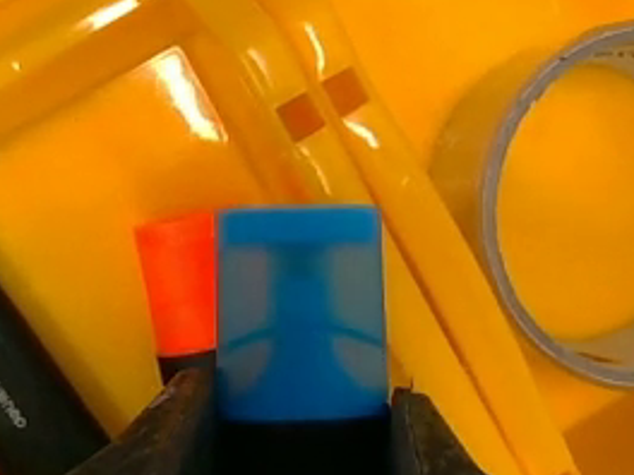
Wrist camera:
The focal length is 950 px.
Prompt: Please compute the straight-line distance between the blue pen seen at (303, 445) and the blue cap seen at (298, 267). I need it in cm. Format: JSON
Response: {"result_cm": 2.6}

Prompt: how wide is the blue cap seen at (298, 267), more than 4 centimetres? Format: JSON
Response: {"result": false}

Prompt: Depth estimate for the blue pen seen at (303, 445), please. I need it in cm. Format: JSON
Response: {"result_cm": 13.6}

